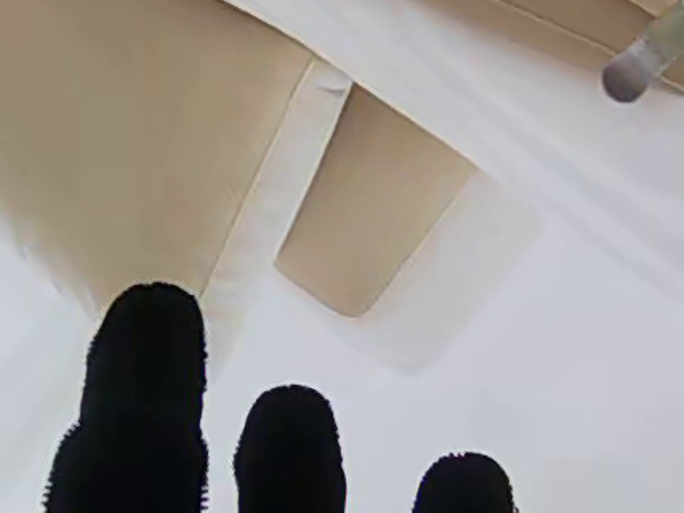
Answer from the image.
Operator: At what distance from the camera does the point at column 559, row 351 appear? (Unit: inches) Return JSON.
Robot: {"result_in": 19.2}
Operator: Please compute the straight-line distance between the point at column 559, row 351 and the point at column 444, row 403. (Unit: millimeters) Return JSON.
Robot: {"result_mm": 67}
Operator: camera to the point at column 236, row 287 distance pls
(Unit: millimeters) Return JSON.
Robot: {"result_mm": 520}
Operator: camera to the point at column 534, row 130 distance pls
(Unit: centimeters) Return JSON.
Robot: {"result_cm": 51.2}
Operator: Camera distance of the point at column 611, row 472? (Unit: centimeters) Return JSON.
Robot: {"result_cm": 46.9}
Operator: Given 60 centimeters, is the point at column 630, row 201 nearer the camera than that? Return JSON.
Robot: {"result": true}
